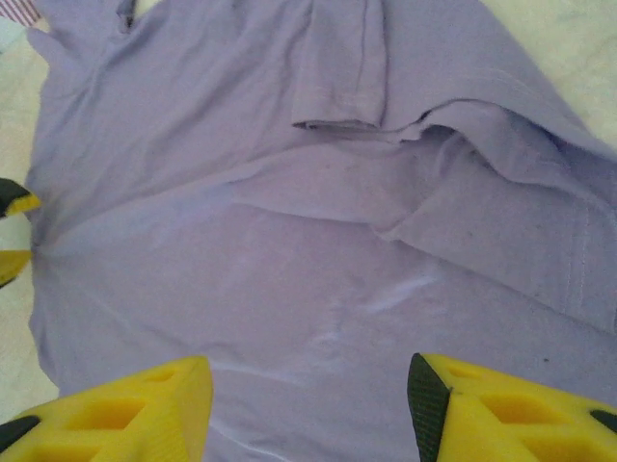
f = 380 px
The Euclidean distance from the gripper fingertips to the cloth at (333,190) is 19 cm.
